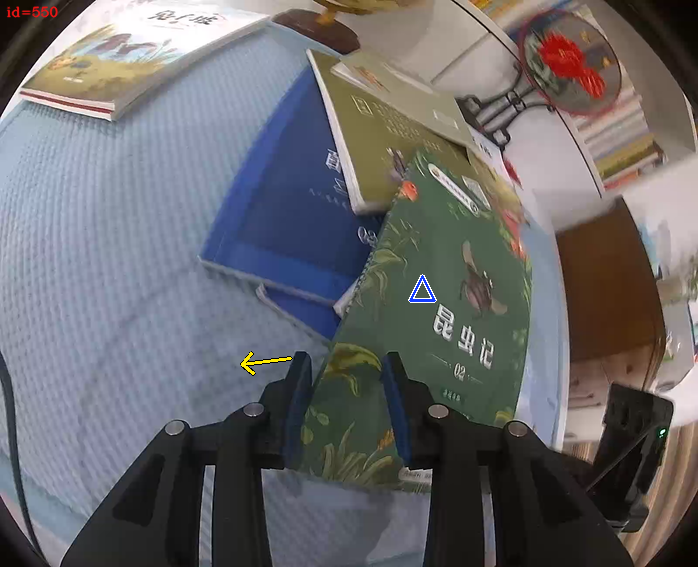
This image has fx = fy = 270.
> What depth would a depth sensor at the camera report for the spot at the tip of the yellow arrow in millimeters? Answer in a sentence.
Seen from the camera, the spot at the tip of the yellow arrow lies at a depth of 109 mm.
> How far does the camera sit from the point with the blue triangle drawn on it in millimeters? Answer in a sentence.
The range from the camera to the point with the blue triangle drawn on it is 152 mm.
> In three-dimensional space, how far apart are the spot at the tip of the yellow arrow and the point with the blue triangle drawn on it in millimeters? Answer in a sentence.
The segment joining the spot at the tip of the yellow arrow and the point with the blue triangle drawn on it has a length of 105 mm.
